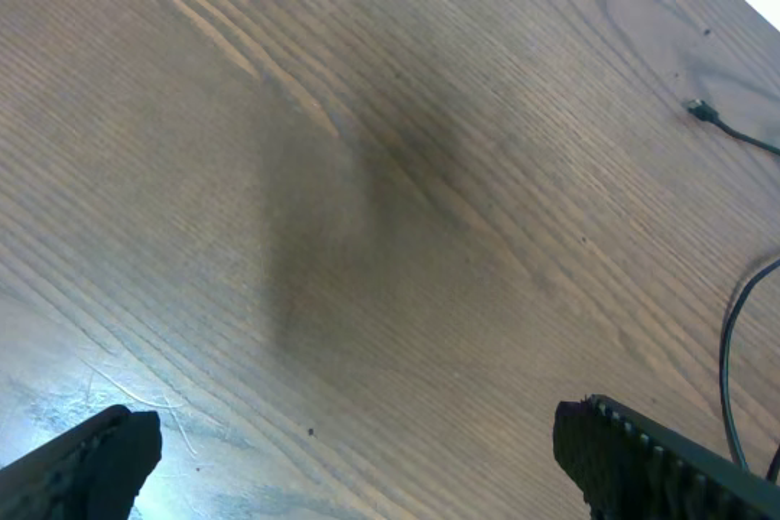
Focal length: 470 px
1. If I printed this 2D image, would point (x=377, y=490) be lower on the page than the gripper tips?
Yes
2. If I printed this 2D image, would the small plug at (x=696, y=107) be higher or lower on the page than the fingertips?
Higher
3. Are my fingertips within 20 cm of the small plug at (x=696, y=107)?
No
